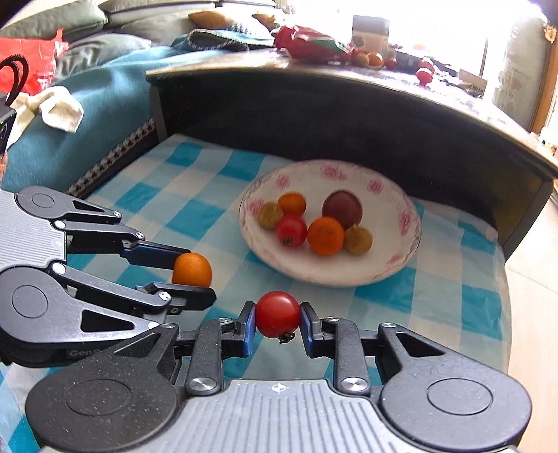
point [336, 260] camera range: 231 mm
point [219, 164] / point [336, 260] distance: 225 mm
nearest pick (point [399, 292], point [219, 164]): point [399, 292]
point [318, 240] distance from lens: 222 mm
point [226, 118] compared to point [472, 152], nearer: point [472, 152]
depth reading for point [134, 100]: 342 mm
